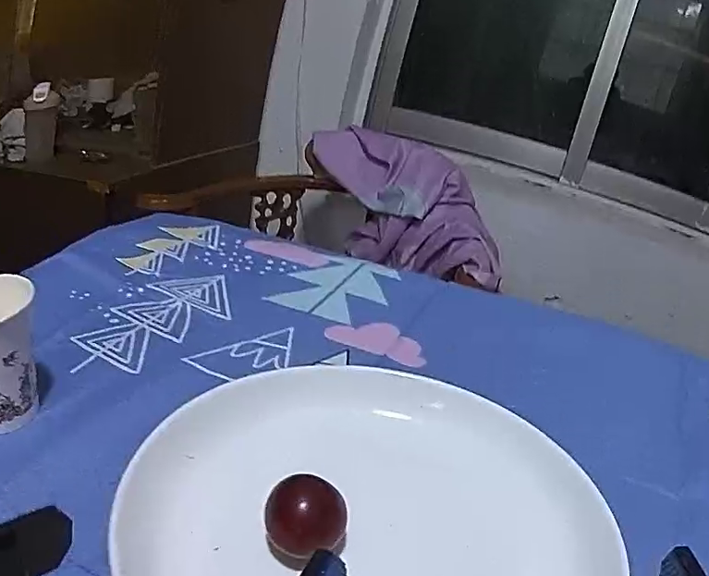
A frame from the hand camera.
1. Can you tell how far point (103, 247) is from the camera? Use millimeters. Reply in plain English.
The camera is 586 mm from point (103, 247).
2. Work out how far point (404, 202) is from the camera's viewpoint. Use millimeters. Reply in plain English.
Approximately 1090 mm.
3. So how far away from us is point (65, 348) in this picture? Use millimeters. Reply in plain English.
Point (65, 348) sits about 419 mm away.
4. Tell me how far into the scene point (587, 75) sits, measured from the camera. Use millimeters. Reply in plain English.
It's roughly 1264 mm from the lens.
